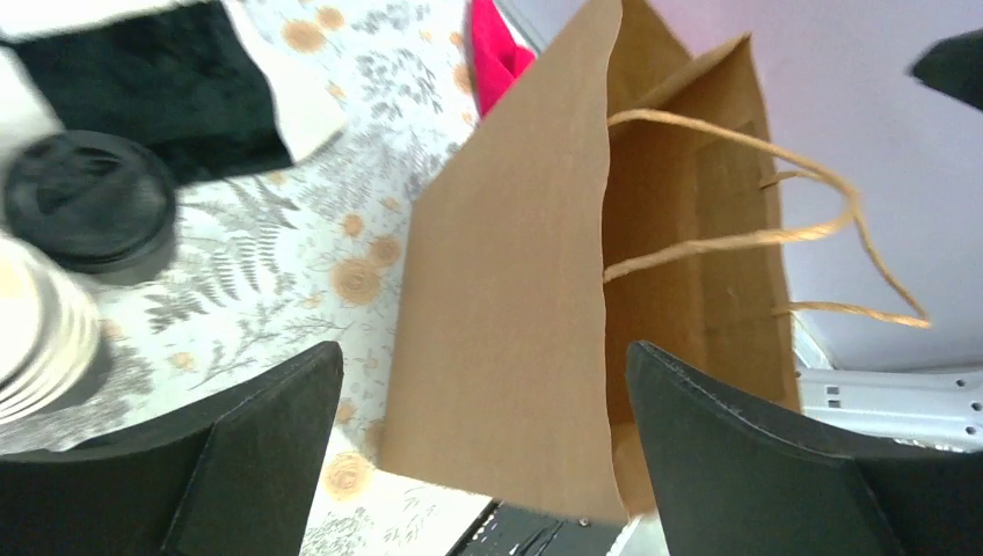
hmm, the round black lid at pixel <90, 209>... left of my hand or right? Pretty sure it's left.
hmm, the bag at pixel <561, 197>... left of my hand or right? Pretty sure it's right.
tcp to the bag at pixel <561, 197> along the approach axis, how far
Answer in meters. About 0.104 meters along the axis.
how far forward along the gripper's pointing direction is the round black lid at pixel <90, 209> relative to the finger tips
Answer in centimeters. About 14.0 centimeters along the axis.
